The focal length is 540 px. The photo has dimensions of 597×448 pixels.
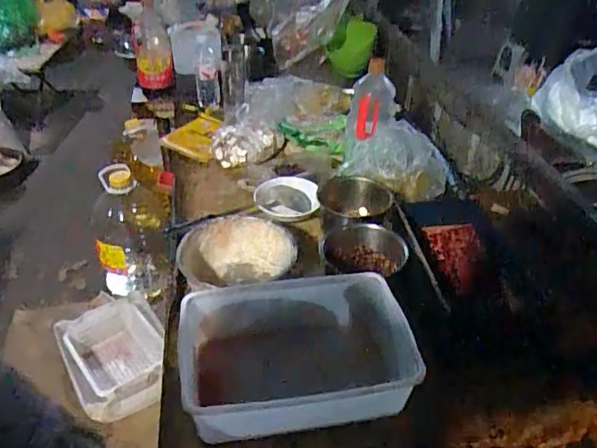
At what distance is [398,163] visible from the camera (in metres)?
1.202

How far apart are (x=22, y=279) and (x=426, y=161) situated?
167.8 cm

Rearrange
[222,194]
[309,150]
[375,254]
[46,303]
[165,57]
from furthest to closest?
[46,303]
[165,57]
[309,150]
[222,194]
[375,254]

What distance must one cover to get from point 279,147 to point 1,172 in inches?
72.17

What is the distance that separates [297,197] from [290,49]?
3.903 feet

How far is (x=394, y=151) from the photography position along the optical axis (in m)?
1.192

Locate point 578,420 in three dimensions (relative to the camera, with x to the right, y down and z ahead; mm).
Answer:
(413, 290, 801)

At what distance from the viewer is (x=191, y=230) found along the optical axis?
106.9 cm

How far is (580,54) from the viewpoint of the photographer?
144.4 cm

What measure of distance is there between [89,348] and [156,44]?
1014 millimetres

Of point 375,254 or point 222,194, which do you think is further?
point 222,194

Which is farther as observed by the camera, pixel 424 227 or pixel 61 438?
pixel 424 227

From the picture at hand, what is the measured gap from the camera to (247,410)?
685mm

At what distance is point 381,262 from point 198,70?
2.914 feet

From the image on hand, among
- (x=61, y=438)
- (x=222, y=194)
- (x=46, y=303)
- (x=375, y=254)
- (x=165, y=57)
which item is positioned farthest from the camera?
(x=46, y=303)

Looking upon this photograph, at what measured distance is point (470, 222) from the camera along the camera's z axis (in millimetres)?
1064

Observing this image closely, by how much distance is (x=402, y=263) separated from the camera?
0.988 metres

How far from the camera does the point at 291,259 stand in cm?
102.5

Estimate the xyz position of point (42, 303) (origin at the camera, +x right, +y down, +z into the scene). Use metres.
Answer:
(-0.989, 0.306, 2.075)

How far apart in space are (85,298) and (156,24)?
104.5 centimetres

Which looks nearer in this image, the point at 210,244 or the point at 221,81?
the point at 210,244

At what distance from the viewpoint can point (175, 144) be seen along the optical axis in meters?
1.381

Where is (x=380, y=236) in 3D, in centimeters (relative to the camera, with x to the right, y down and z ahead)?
(15.6, 2.3, 102.3)
